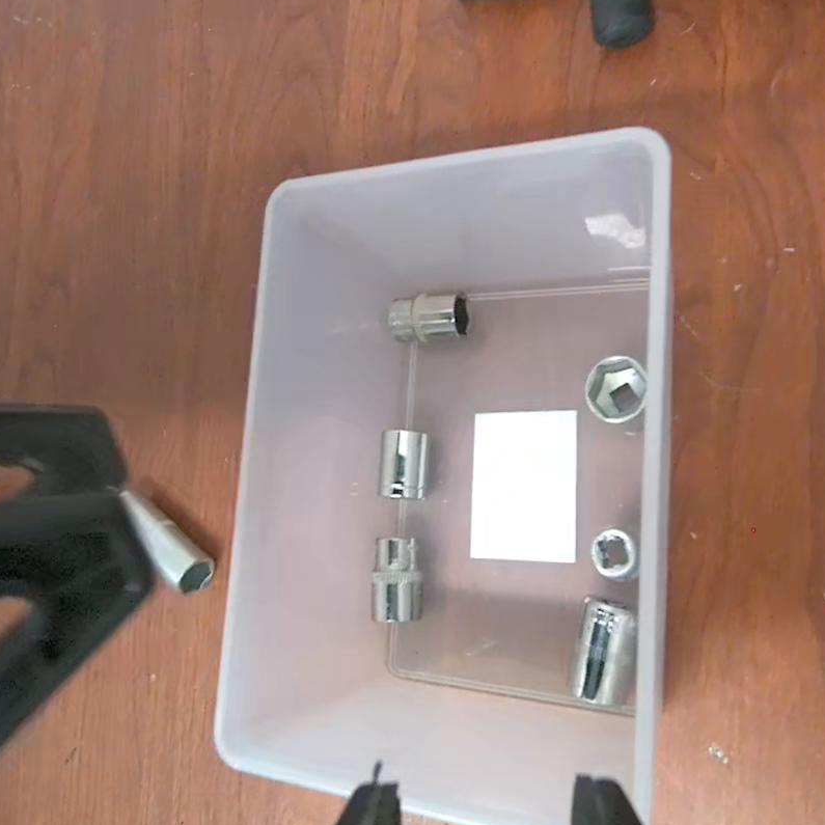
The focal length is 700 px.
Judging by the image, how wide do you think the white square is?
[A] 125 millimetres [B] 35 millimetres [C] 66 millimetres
B
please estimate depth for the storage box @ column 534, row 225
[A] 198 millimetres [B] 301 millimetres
A
